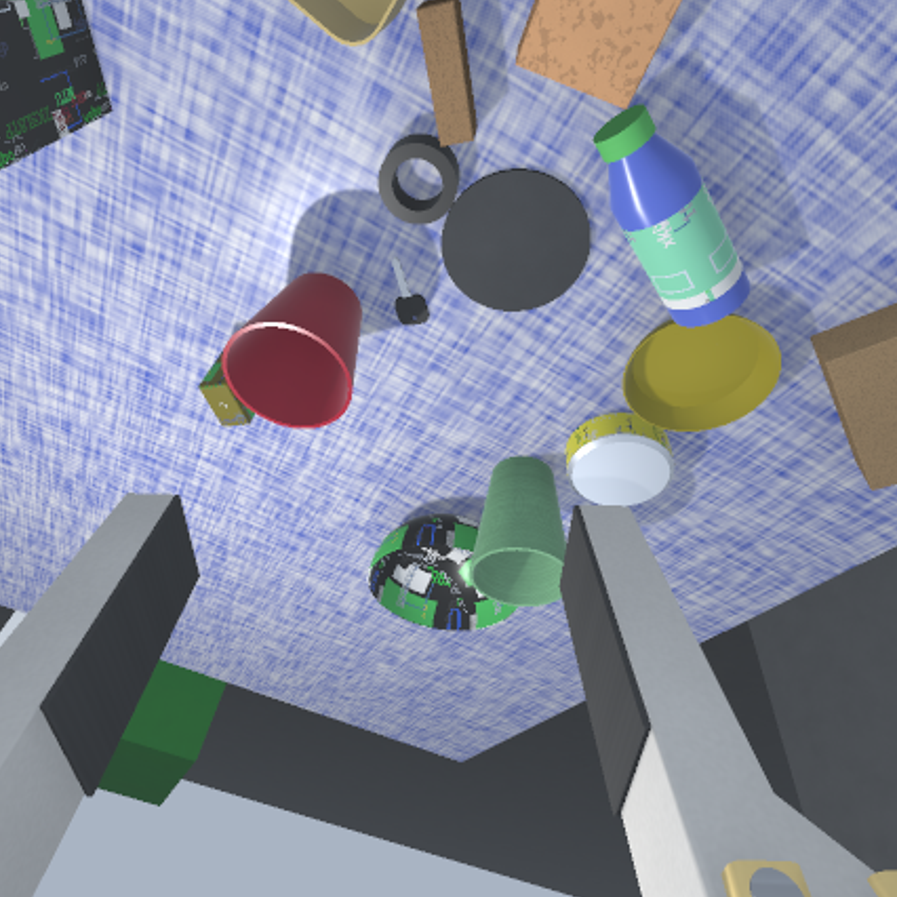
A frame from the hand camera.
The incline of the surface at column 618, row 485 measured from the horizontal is 0 deg.
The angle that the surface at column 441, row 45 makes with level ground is 0 deg.
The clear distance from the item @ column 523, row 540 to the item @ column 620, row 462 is 0.016 m.
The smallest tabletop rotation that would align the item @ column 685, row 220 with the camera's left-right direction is 54 deg.
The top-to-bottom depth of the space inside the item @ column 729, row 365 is 0.019 m.
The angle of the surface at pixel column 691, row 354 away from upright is 90 deg.
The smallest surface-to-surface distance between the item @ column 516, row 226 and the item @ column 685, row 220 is 0.020 m.
